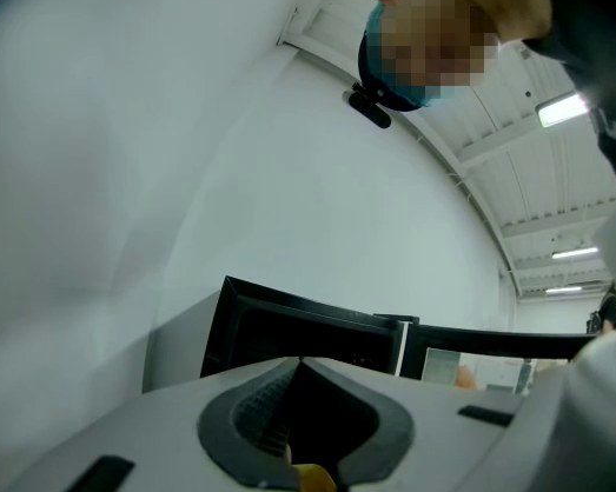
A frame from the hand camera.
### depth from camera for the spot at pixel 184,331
The depth is 43.2 centimetres.

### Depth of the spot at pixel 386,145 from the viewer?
It's about 119.4 centimetres away.

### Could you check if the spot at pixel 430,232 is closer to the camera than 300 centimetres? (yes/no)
Yes.

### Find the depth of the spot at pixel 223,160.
Depth: 60.8 centimetres.

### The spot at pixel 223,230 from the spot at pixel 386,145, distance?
Close to 127.5 centimetres.

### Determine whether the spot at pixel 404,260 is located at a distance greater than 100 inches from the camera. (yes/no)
No.

